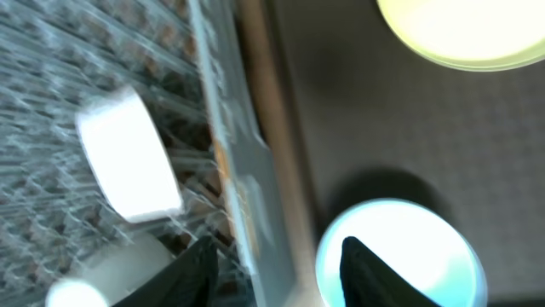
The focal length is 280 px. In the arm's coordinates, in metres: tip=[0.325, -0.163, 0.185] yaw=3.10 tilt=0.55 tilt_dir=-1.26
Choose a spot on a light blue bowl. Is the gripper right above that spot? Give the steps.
Light blue bowl: pixel (417, 243)
Where the gripper would land: (312, 198)
Error right in the image ≈ 0.095 m
Error up in the image ≈ -0.035 m
Image right, in the arm's axes = (cos(yaw), sin(yaw)) = (cos(3.10), sin(3.10)) = (-0.999, 0.042)
Image up, in the arm's axes = (-sin(yaw), cos(yaw)) = (-0.042, -0.999)
Move = error right * image right + error up * image up = 0.095 * (-0.999, 0.042) + (-0.035) * (-0.042, -0.999) = (-0.093, 0.039) m
Goal = tip + move = (0.325, -0.163) + (-0.093, 0.039) = (0.232, -0.124) m
Distance to move = sqrt((-0.093)^2 + 0.039^2) = 0.101 m
Lined up (within 0.02 m)? 0.101 >= 0.02, so no
